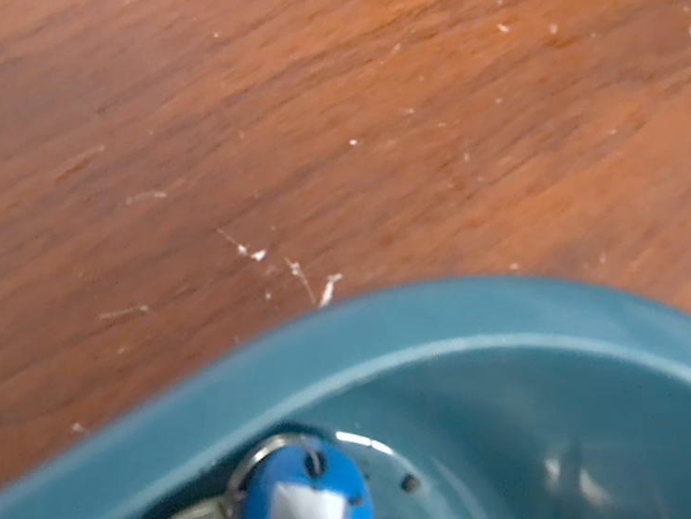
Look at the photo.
How much distance separates the camera from the spot at (106,115)? Reply in plain English.
0.107 m from the camera.
What's the depth to the spot at (343,505)? Reply in plain English.
0.102 m, roughly.
Hey, which is nearer the camera, the spot at (104,89) or the spot at (448,175)? Reply in plain English.
The spot at (104,89) is in front.
How much distance separates the camera from the spot at (64,328)? Reply in plain English.
The camera is 0.101 m from the spot at (64,328).
depth of the spot at (251,93)
Reply in plain English.
0.117 m from the camera.
